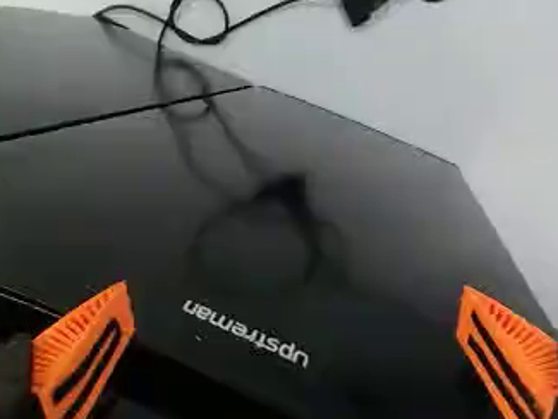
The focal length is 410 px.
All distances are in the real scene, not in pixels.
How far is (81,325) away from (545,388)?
0.500 ft

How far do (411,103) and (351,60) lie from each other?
6.10 inches

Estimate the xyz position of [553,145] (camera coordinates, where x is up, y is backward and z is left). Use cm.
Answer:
(13.0, -80.7, -55.7)

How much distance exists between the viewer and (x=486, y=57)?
79.0 cm

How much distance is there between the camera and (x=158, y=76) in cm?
65.4

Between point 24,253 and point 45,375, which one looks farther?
point 24,253

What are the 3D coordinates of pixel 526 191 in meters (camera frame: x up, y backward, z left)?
(0.038, -0.847, -0.523)

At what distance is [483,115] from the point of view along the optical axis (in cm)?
82.3

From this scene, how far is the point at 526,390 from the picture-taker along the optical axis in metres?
0.127

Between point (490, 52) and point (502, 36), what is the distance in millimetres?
33

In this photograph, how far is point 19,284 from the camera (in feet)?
0.634

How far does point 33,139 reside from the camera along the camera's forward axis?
32.1 cm

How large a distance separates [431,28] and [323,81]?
9.32 inches

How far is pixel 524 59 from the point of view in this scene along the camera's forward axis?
0.774 m

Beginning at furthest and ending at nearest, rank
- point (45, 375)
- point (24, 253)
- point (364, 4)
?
point (364, 4) > point (24, 253) > point (45, 375)

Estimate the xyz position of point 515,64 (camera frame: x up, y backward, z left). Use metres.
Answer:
(0.283, -0.781, -0.463)

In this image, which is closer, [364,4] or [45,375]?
[45,375]

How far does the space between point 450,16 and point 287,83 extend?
13.80 inches

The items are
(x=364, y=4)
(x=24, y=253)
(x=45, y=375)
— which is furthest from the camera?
(x=364, y=4)

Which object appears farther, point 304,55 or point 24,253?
point 304,55

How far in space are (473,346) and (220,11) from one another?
0.896 meters

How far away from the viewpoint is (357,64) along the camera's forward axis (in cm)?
85.3

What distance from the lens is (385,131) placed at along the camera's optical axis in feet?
2.909
